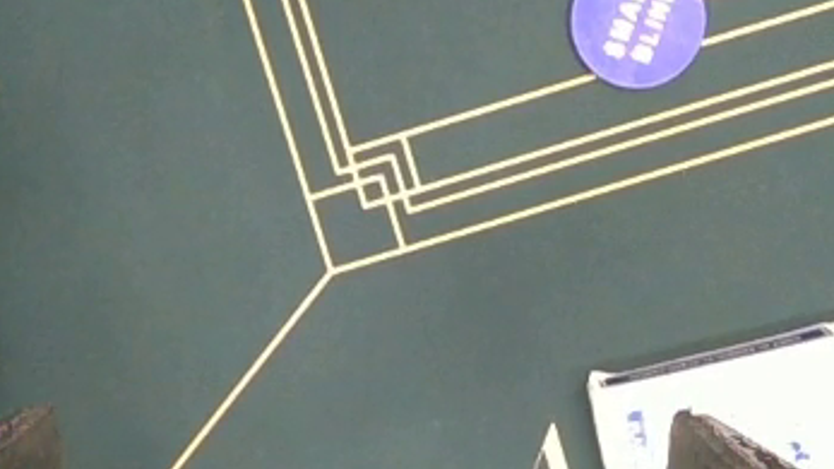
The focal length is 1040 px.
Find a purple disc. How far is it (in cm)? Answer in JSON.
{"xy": [638, 6], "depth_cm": 36.1}
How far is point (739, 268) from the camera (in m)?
0.375
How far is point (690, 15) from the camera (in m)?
0.361
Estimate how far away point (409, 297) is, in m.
0.378
